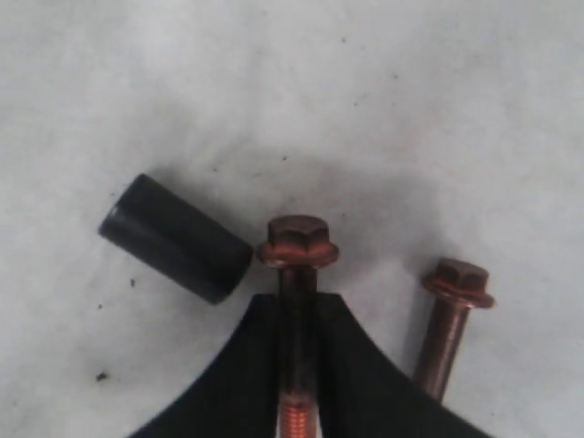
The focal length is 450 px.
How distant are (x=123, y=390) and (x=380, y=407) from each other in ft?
0.402

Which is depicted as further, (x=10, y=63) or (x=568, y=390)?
(x=568, y=390)

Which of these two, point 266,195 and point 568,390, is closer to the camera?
point 266,195

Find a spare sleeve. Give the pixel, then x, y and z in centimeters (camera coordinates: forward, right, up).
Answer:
(176,238), at (14.8, -3.7, -0.6)

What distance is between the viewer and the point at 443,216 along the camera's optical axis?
18.5 centimetres

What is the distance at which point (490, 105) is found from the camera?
0.184 m

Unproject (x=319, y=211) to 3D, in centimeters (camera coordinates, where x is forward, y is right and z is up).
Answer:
(17.3, 1.0, 0.3)

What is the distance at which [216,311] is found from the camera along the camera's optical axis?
0.169 meters

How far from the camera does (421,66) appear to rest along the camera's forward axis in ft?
0.575

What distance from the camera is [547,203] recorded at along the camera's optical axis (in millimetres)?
195

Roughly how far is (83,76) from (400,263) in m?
0.133

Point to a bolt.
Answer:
(298, 249)

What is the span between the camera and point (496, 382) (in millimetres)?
197

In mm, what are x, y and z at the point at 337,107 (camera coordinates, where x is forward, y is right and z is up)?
(170, 17, 42)

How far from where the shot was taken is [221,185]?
164 mm

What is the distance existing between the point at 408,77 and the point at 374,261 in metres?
0.073

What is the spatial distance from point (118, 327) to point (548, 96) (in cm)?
19.1

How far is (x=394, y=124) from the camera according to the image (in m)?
0.176

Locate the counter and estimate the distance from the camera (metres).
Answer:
[412, 108], 0.177 metres

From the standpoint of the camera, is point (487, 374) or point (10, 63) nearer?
point (10, 63)
